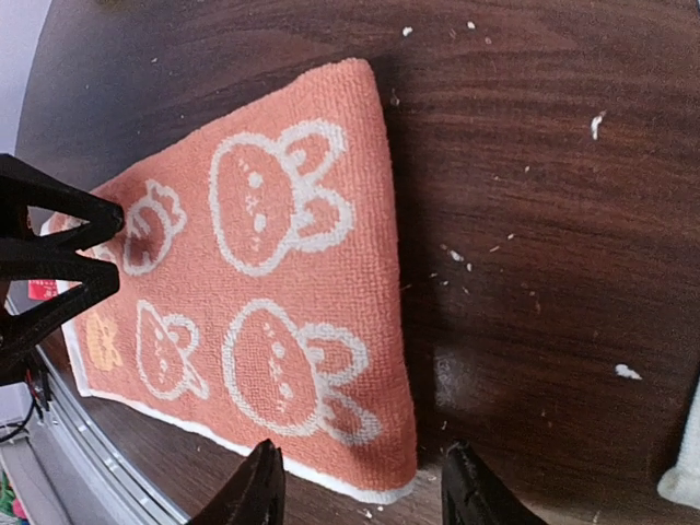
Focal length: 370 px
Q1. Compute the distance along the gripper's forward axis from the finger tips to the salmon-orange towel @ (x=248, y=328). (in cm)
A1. 4.4

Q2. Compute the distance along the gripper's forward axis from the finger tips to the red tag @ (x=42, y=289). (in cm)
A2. 11.4

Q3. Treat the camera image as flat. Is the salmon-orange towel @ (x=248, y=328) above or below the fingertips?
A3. Above

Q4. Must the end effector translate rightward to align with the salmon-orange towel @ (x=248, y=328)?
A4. No

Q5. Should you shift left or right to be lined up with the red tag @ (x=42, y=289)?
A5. left

